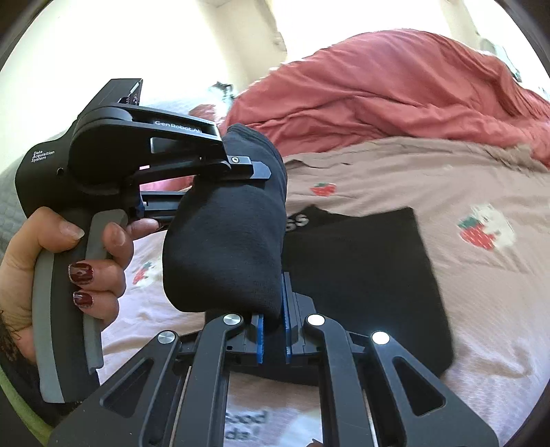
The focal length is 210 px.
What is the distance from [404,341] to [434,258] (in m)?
0.117

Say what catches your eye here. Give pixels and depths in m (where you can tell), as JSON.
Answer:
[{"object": "black sweater", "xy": [361, 261]}, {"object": "thick roll", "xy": [227, 240], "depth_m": 0.108}]

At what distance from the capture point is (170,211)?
0.520 feet

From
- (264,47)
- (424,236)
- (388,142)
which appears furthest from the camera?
(264,47)

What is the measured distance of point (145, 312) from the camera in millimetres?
263

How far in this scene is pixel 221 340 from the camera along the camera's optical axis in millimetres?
66

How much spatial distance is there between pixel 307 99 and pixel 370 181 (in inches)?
12.52

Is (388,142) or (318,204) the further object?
(388,142)

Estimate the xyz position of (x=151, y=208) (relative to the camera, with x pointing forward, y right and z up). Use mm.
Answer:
(144, -95, 14)

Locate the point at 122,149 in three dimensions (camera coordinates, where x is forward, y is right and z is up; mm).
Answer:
(78, -73, 37)

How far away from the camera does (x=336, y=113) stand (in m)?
0.501

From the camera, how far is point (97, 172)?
0.251 feet

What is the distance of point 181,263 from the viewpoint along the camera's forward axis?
9.9 cm

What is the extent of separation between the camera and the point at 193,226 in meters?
0.111

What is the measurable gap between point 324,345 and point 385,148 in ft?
1.590

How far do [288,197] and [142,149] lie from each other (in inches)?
13.21

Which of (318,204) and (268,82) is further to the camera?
(268,82)

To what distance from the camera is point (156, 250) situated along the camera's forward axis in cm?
43.6
